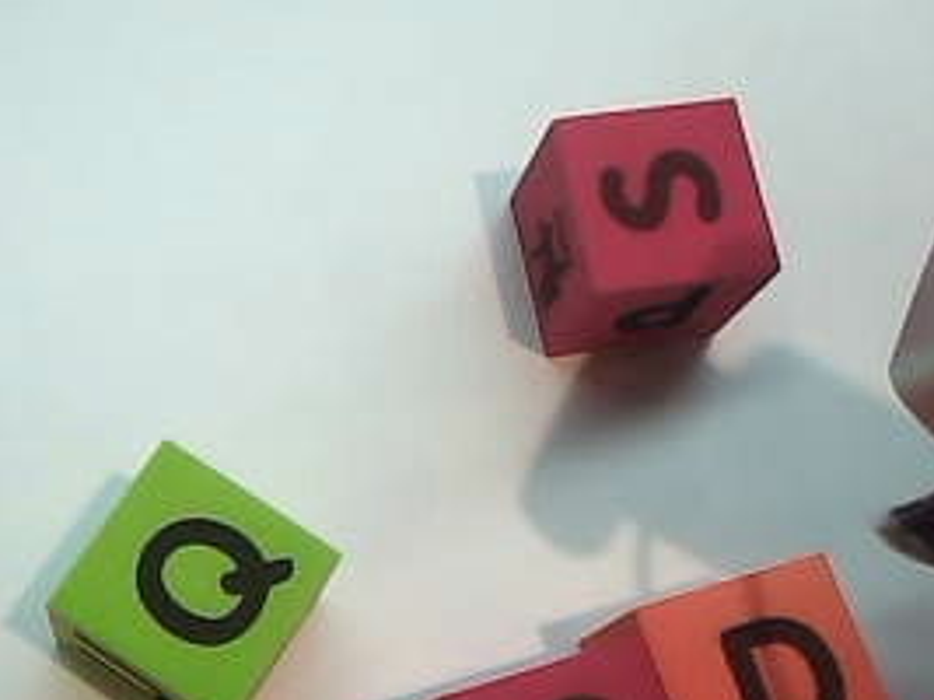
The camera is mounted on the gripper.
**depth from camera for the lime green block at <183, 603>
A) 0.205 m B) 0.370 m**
B)

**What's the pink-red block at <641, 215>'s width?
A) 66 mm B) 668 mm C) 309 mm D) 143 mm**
A)

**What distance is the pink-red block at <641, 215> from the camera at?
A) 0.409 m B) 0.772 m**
A)

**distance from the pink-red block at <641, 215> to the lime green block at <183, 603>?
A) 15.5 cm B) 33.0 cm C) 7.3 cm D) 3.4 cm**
A)

